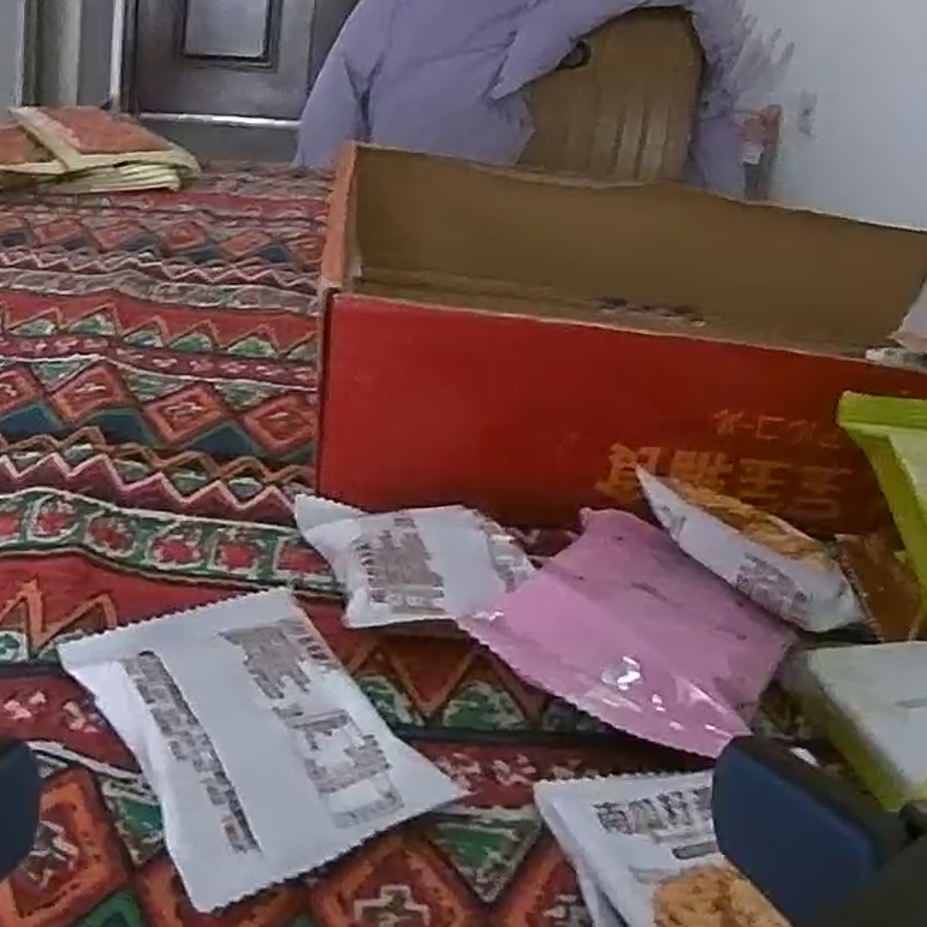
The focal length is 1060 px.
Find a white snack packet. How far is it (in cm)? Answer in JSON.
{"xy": [265, 752], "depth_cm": 21.7}
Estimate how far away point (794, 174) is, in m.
1.964
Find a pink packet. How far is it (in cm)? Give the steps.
Pixel: (627, 630)
Edges: (542, 566), (749, 723)
Size in the image = √((749 − 542)² + (723 − 566)²) = 260 px
Actual size ≈ 6.2 cm
Distance = focal length × actual size ÷ size in the image = 1060 × 6.2 ÷ 260 = 25.3 cm
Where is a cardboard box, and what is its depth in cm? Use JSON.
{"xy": [532, 343], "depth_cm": 29.5}
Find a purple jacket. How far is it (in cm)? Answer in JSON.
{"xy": [439, 48], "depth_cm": 122.1}
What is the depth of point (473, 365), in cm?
29.9
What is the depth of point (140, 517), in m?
0.313
